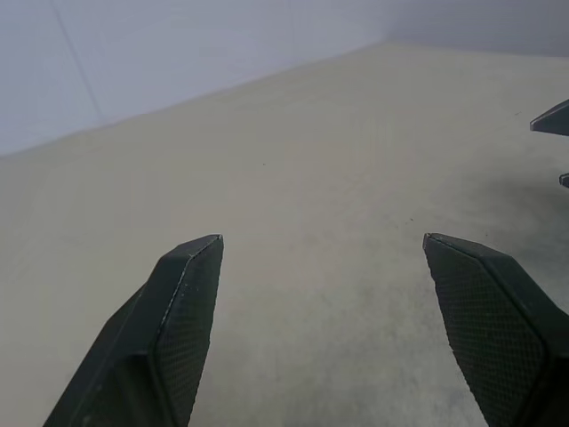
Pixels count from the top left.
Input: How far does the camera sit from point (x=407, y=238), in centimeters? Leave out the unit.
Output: 24.2
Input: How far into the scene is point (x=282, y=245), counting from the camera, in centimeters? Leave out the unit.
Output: 25.3
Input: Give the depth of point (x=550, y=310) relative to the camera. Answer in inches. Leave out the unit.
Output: 2.4
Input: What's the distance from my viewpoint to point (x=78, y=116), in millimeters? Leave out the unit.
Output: 518
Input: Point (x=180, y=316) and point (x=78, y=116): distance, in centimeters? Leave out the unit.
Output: 56.0
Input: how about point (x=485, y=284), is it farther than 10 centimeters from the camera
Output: no
